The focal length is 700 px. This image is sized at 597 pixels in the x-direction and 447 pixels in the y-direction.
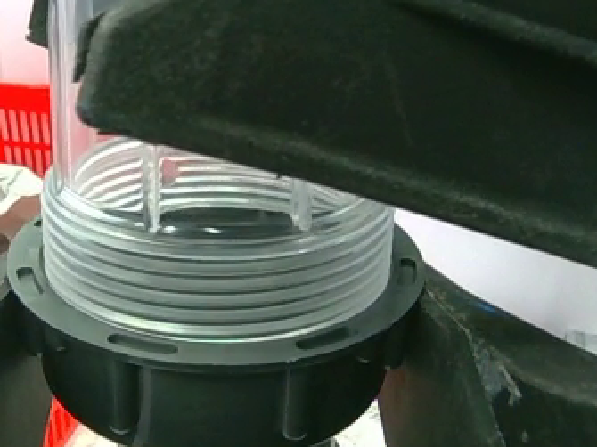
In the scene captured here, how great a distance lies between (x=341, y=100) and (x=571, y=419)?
3.9cm

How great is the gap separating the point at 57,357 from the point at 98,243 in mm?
18

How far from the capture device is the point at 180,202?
92mm

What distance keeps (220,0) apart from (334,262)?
0.042m

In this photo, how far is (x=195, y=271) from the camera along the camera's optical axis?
0.299ft

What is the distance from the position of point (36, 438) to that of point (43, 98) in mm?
797

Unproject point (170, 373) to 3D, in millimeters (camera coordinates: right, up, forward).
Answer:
(-17, -19, 90)

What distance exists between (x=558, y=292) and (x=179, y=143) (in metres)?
0.814

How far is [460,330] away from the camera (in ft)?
0.317

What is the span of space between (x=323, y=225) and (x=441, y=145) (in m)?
0.021

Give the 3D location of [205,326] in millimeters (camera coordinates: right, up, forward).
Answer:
(-12, -14, 93)

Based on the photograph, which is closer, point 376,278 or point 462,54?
point 462,54

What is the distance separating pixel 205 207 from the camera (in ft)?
0.304

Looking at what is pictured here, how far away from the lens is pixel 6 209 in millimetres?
733

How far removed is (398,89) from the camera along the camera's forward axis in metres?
0.080

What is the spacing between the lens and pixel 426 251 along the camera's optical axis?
32.94 inches

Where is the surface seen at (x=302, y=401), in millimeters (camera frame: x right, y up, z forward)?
(0, -23, 95)

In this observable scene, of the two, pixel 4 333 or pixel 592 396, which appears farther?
pixel 4 333

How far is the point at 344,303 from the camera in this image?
10.1cm

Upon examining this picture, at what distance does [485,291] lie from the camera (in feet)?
2.764

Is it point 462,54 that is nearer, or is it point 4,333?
point 462,54
